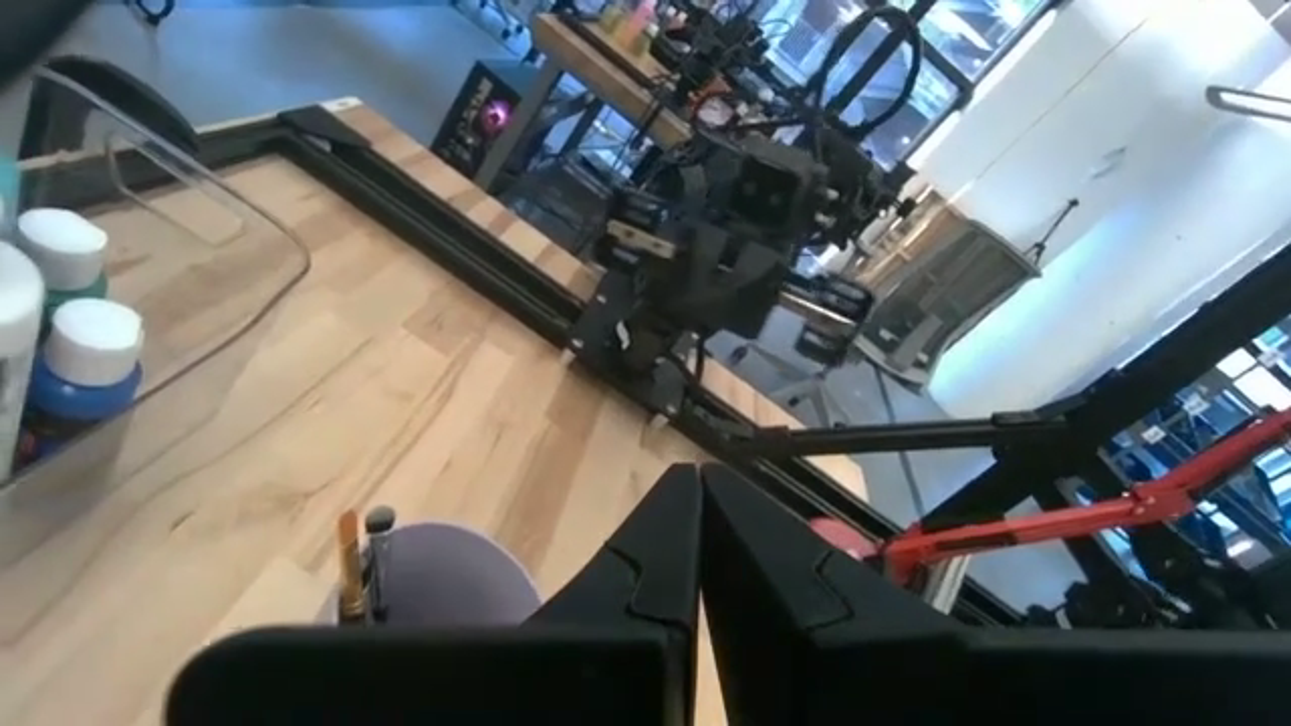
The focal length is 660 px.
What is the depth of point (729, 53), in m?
1.809
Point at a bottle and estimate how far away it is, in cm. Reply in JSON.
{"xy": [87, 372], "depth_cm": 24.0}
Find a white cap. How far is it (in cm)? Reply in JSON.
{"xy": [95, 331], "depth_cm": 23.8}
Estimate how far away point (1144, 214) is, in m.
3.894
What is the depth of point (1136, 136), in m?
3.850
